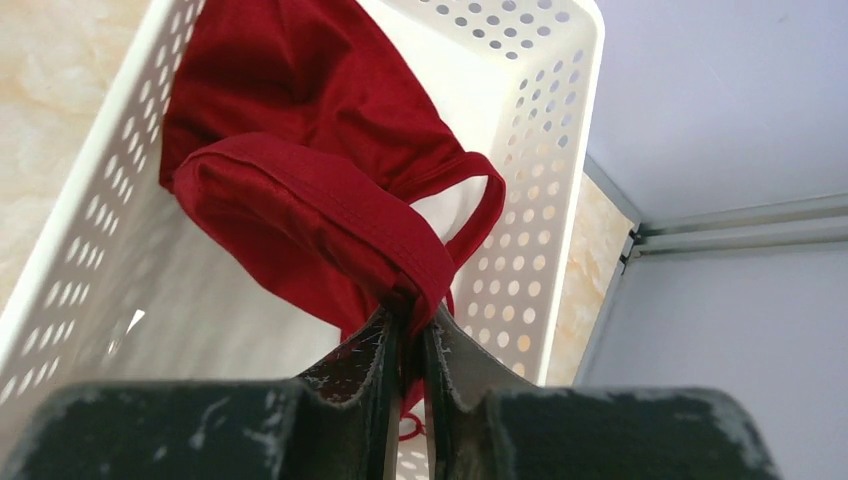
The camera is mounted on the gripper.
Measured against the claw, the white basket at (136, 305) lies left.
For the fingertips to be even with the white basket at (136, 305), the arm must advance 0.03 metres.
